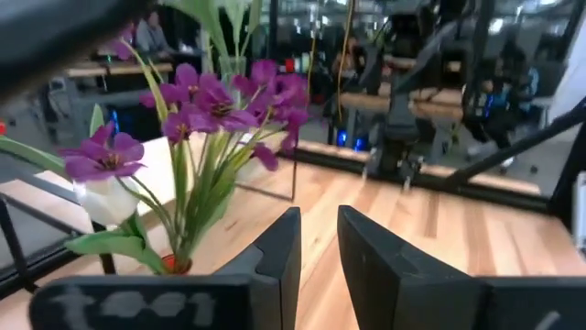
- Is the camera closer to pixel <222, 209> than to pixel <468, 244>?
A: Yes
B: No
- A
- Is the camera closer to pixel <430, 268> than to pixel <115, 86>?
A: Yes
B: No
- A
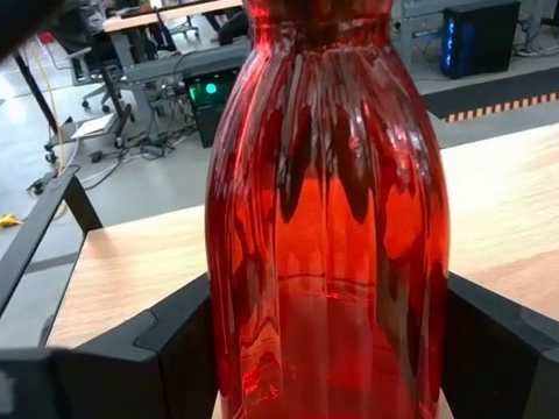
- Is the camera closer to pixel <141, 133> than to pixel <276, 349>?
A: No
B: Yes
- A
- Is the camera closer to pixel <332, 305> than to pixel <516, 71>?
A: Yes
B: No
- A
